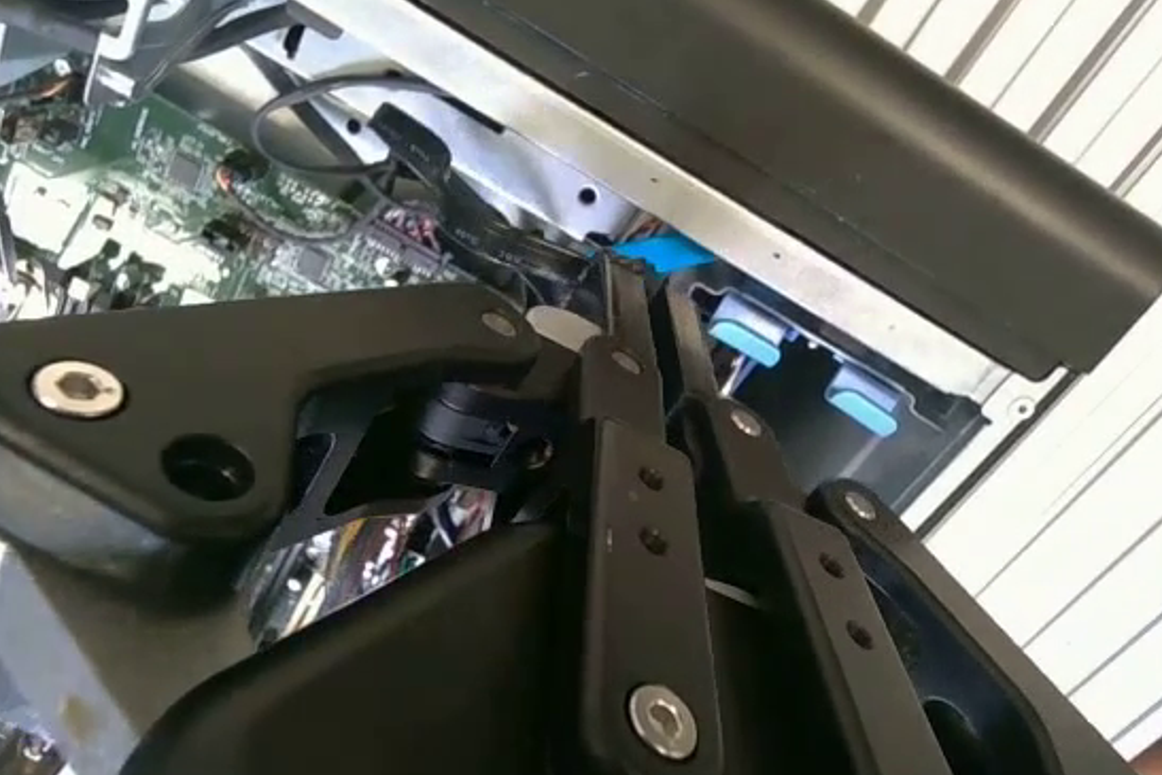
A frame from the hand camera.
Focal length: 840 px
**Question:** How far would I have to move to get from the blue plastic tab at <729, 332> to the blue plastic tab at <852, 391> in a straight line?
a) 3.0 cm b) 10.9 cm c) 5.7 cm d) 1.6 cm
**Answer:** a) 3.0 cm

